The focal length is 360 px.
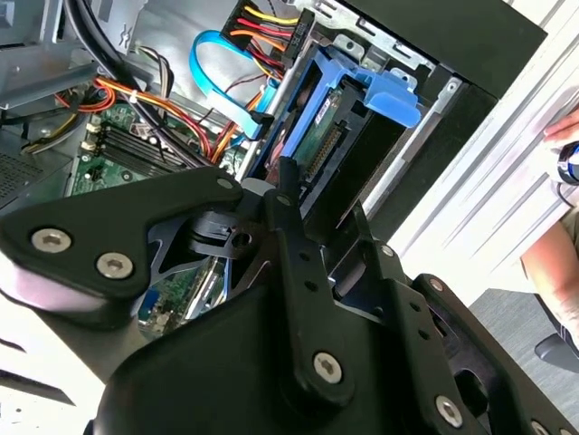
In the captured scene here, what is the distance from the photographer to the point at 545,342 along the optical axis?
2.195 feet

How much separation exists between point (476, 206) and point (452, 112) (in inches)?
10.35

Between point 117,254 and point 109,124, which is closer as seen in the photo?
point 117,254

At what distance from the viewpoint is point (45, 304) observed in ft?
0.204

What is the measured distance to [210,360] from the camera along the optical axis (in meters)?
0.062

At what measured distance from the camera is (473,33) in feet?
0.563

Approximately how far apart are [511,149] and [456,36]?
264 millimetres

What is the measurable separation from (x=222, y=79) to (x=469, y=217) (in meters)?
0.319

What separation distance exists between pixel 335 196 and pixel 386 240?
0.109 metres

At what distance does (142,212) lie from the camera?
0.269ft

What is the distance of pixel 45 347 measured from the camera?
6.3cm

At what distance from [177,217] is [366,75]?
84 mm

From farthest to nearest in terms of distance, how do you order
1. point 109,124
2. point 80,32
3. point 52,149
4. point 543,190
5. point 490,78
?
1. point 543,190
2. point 52,149
3. point 109,124
4. point 80,32
5. point 490,78

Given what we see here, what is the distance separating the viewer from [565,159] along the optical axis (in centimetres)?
36.3

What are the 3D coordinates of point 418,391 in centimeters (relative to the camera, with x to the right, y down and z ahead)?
(2.5, 3.4, 6.8)

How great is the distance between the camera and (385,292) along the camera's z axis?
0.325ft

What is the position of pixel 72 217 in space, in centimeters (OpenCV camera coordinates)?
(-4.3, 0.1, 7.1)

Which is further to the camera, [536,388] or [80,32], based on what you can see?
[80,32]

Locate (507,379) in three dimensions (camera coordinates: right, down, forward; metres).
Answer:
(0.054, 0.040, 0.087)

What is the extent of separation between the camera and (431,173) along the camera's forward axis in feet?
0.680

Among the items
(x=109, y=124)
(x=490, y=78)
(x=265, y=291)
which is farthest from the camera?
(x=109, y=124)

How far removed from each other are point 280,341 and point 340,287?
0.203 feet

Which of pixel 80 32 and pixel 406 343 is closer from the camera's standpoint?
pixel 406 343
